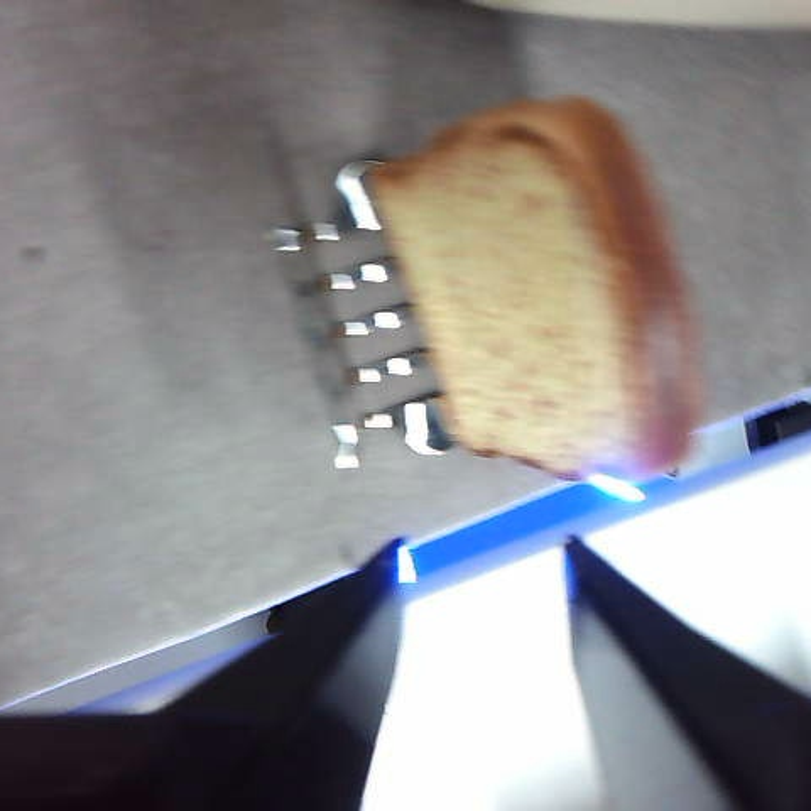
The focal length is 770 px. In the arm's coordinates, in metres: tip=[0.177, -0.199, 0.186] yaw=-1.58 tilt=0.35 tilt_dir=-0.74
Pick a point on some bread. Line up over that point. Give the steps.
Bread: at (524, 227)
Where the gripper would land: (381, 430)
Offset right in the image ≈ 0.026 m
Offset up in the image ≈ 0.066 m
Image right, in the arm's axes = (cos(yaw), sin(yaw)) = (cos(-1.58), sin(-1.58)) = (-0.009, -1.000)
Image up, in the arm's axes = (-sin(yaw), cos(yaw)) = (1.000, -0.009)
Move = offset right × image right + offset up × image up = 0.026 × (-0.009, -1.000) + 0.066 × (1.000, -0.009) = (0.066, -0.027) m
Goal = tip + move = (0.177, -0.199) + (0.066, -0.027) = (0.243, -0.226) m
Length of the move = √(0.066² + (-0.027)²) = 0.071 m
Lined up before moving (within 0.02 m)? 0.071 ≥ 0.02, so no
